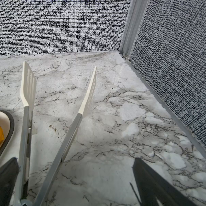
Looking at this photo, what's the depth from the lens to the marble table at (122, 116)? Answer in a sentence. From the viewpoint of this photo, the marble table at (122, 116) is 0.243 m away.
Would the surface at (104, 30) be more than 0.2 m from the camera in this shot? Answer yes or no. yes
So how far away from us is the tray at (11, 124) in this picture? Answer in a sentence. From the lens, the tray at (11, 124) is about 0.160 m away.
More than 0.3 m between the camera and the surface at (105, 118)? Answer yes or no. no
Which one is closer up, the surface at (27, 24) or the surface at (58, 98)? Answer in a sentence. Between the surface at (27, 24) and the surface at (58, 98), the one more in the foreground is the surface at (58, 98).
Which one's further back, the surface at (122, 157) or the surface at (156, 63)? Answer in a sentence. Looking at the surface at (122, 157) and the surface at (156, 63), the one further back is the surface at (156, 63).
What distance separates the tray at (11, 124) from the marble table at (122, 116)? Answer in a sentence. distance from the tray at (11, 124) to the marble table at (122, 116) is roughly 0.200 m
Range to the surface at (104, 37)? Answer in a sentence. Along the camera's viewing axis, the surface at (104, 37) is 0.422 m out.
